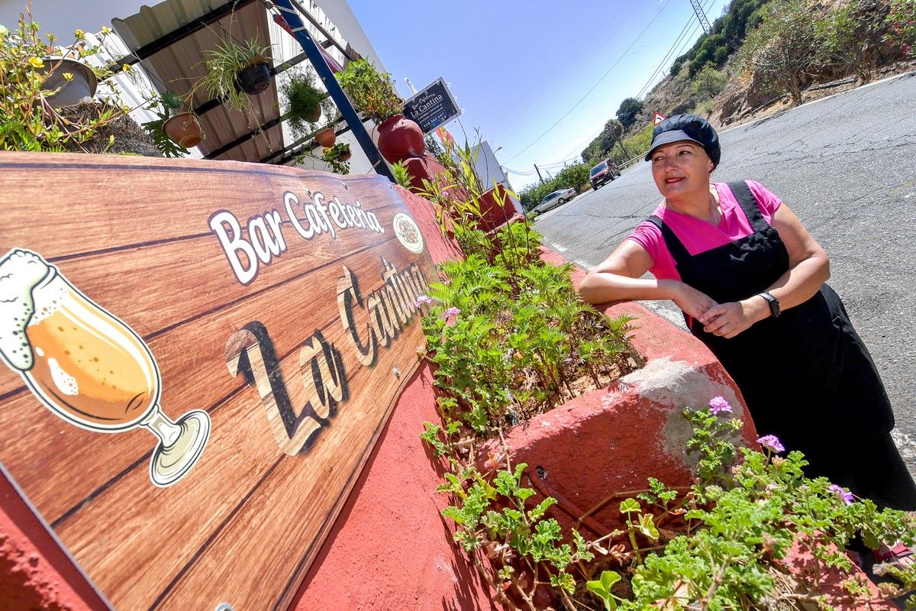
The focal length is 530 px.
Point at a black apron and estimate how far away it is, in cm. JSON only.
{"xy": [788, 347], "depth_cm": 159.5}
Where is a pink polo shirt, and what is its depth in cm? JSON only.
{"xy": [700, 228], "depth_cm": 168.2}
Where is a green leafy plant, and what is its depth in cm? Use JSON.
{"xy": [229, 69], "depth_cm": 374.4}
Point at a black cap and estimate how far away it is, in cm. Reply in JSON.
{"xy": [687, 133], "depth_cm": 166.9}
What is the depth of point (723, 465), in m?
1.32
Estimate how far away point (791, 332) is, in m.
1.59
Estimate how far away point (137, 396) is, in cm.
82.5
